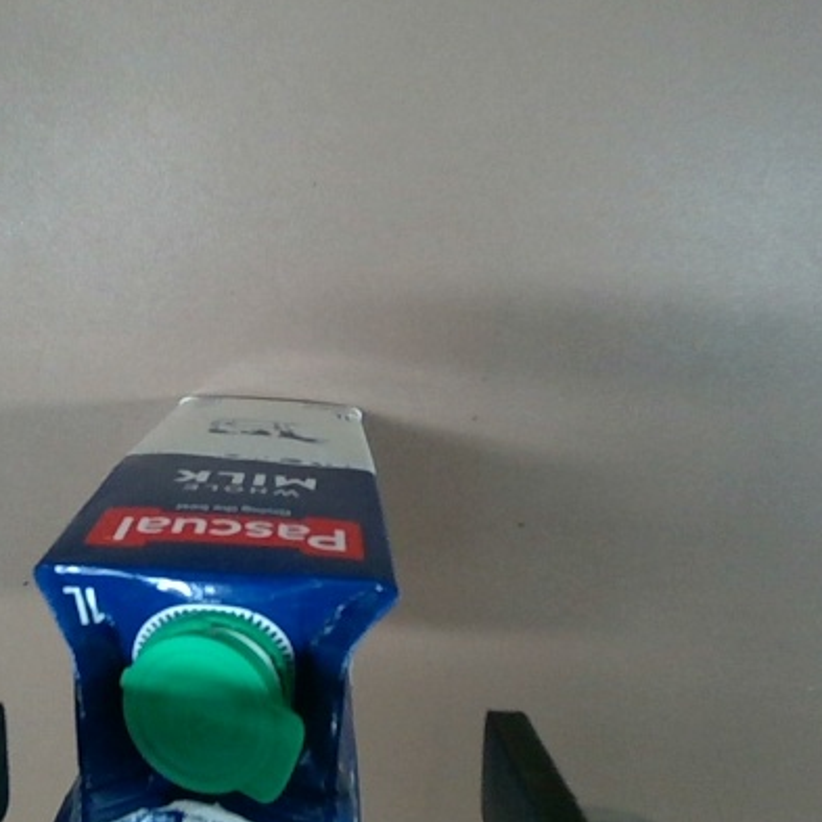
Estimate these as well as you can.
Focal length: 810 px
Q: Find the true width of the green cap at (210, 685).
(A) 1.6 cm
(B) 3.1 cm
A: B
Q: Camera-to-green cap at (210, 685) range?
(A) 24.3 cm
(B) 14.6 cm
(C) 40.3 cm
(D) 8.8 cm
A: B
